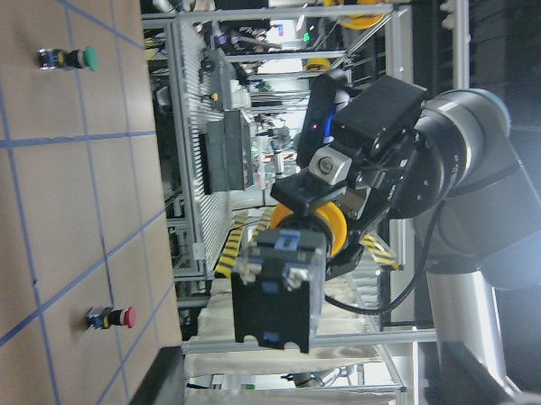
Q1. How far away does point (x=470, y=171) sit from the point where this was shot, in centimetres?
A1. 37.6 centimetres

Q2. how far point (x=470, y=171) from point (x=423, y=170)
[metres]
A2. 0.094 metres

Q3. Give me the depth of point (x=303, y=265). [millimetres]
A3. 233 millimetres

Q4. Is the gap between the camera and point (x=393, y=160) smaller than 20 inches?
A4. Yes

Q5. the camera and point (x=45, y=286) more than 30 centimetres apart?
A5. Yes

